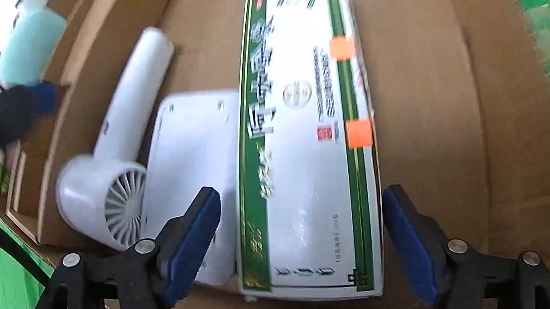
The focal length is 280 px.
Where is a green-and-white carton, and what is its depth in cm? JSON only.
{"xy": [310, 232], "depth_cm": 9.7}
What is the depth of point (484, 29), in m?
0.125
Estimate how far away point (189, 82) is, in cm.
18.9
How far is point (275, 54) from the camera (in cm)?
12.7
